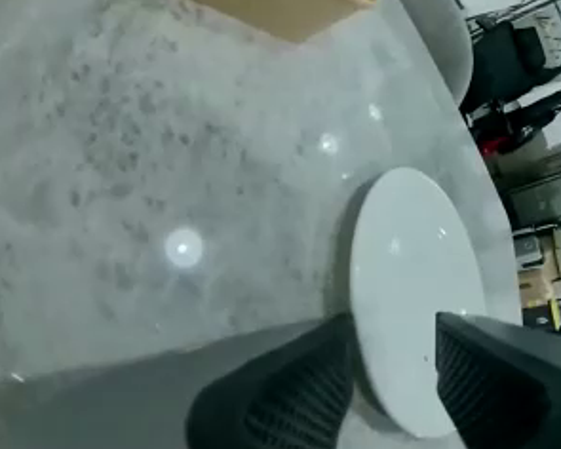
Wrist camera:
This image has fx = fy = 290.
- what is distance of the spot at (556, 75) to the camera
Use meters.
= 1.371
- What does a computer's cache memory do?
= It keeps frequently used data close to the processor so it can be accessed faster.
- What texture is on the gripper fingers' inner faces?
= The inner faces of the black fingers have a ridged texture.
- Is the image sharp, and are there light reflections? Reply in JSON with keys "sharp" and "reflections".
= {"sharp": false, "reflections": true}
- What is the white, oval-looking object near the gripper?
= A white plate
